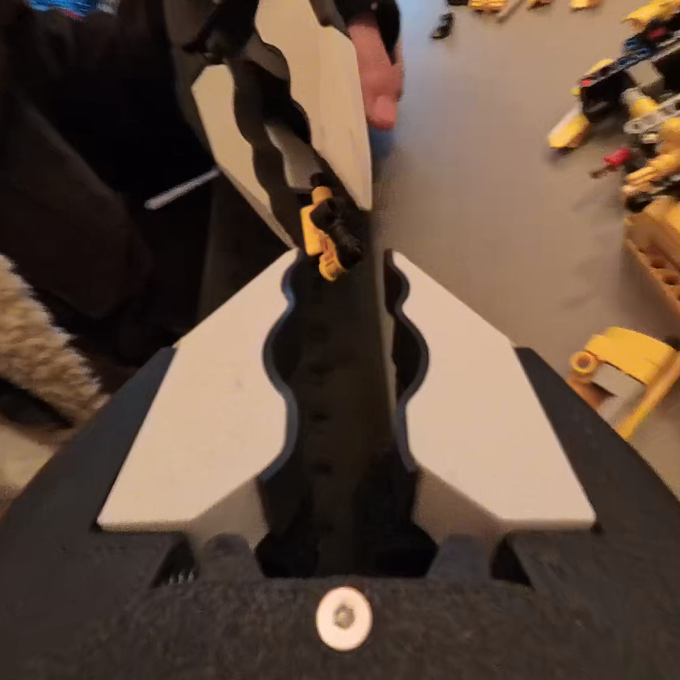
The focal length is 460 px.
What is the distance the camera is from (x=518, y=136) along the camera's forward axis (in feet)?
0.751

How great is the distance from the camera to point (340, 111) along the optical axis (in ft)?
0.500

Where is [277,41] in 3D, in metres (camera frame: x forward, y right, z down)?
(0.163, -0.024, -0.114)

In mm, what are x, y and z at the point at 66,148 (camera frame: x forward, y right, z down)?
(318, -194, -138)

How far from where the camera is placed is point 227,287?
252mm

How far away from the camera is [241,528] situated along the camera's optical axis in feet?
0.232

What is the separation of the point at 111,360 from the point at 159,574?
25.8cm

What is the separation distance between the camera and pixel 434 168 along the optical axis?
0.248 metres

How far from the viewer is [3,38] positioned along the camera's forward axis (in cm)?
31.5

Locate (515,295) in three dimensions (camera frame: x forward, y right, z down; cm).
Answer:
(19.9, 7.7, -2.1)

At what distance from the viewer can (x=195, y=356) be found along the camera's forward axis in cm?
9.4

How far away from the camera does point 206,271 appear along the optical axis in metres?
0.265

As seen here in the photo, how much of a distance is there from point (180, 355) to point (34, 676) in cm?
5.4

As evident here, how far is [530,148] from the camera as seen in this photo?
22.3 centimetres
